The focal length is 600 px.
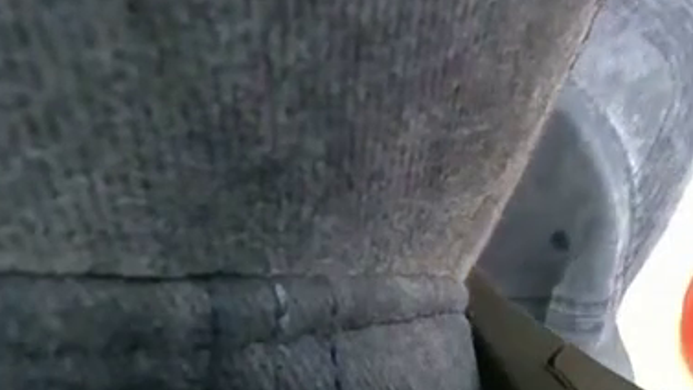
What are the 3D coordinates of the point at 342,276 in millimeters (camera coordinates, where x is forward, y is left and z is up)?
(68, 0, -9)

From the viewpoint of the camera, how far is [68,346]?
62 millimetres

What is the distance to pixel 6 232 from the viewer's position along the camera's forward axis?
0.06 m

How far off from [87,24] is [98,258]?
0.02 m

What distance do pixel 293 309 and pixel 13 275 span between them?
0.093 feet

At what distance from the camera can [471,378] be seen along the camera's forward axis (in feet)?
0.24

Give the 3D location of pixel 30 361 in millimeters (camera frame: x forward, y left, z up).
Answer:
(62, 32, -17)

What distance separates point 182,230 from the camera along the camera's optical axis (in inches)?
2.52

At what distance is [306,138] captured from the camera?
0.205ft

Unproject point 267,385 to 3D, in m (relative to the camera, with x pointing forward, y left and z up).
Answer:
(0.063, 0.008, -0.020)

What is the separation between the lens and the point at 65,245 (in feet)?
0.20

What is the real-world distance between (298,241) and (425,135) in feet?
0.06

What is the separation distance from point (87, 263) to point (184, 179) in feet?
0.04

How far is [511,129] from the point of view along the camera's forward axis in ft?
0.24

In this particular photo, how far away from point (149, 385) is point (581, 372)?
4.7 centimetres

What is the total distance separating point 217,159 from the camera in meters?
0.06

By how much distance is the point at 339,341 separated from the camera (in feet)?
0.22
